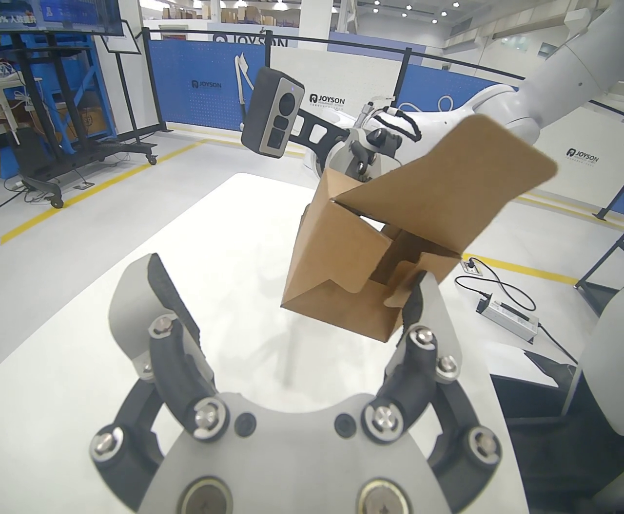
In this picture, how far from the camera is the spot at pixel <269, 368>? Use a full sentence. The z-distance from the camera to the spot at pixel <269, 368> is 0.28 metres.
Could you estimate how far the spot at pixel <363, 339> is from the camera? Use a full sentence. The range from the camera to the spot at pixel <363, 339> is 0.34 metres.
How far from the camera would you say the spot at pixel <133, 148> is? Use a full sentence. The camera depth at the spot at pixel <133, 148> is 2.14 metres.
Who's farther from the camera here, the spot at pixel <542, 192> or the spot at pixel <529, 46>? Use a full sentence. Looking at the spot at pixel <542, 192> and the spot at pixel <529, 46>, the one further back is the spot at pixel <529, 46>.
Tell me the distance from the camera to the spot at pixel <167, 24>. Use a full sentence. The spot at pixel <167, 24> has a depth from the camera of 2.95 metres.
Distance of the spot at pixel <418, 351> from the lens? Use a full sentence. The spot at pixel <418, 351> is at a depth of 0.08 metres.
